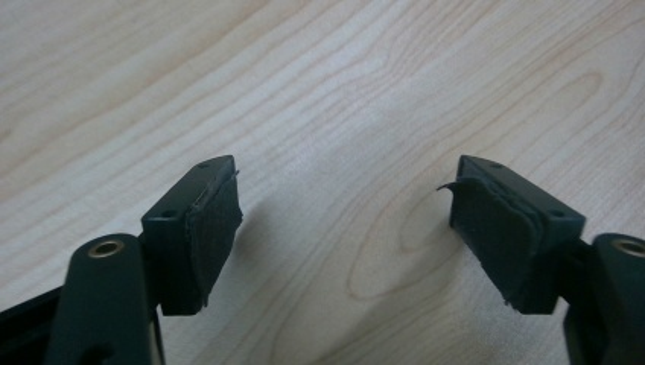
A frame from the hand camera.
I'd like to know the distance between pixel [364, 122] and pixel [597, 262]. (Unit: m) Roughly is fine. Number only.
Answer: 0.08
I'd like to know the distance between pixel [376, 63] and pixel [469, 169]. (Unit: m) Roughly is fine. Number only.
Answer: 0.07
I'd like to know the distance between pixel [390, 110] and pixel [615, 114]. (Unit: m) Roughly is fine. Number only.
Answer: 0.08
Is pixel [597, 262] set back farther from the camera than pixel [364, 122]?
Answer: No
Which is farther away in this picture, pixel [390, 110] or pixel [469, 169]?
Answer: pixel [390, 110]
